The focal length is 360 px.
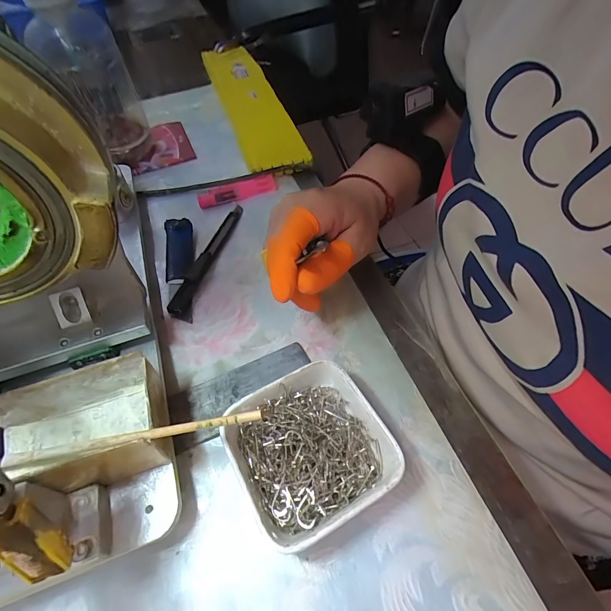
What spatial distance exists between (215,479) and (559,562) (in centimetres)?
18.3

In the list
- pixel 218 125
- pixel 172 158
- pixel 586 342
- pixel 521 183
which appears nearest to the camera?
pixel 586 342

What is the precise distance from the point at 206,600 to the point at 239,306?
179 mm

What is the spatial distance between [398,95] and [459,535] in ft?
0.936

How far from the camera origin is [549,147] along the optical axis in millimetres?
180

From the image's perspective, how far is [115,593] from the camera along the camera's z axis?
181mm

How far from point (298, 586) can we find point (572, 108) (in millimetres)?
268

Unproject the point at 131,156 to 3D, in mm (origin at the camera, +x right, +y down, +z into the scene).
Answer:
(-189, -161, 392)

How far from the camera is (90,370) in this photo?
19.5 centimetres

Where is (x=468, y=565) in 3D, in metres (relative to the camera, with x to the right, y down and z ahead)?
(0.082, 0.131, 0.183)

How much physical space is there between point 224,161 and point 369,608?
0.424 m

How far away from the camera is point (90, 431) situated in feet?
0.682

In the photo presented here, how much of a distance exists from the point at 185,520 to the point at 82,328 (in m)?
0.130

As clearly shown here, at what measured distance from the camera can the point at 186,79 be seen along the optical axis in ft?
1.760

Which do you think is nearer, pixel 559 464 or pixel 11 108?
pixel 11 108

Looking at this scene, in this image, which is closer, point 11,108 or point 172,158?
point 11,108

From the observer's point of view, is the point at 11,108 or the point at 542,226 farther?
the point at 542,226

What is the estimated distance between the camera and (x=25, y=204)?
5.52 inches

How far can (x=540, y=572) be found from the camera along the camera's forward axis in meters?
0.178

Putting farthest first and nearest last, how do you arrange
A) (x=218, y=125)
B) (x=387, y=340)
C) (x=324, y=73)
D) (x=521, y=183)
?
(x=324, y=73) > (x=218, y=125) > (x=387, y=340) > (x=521, y=183)

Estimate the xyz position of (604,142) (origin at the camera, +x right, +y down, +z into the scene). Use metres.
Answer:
(0.130, -0.071, 0.158)

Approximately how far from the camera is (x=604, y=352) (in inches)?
6.18

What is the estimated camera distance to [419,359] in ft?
0.830
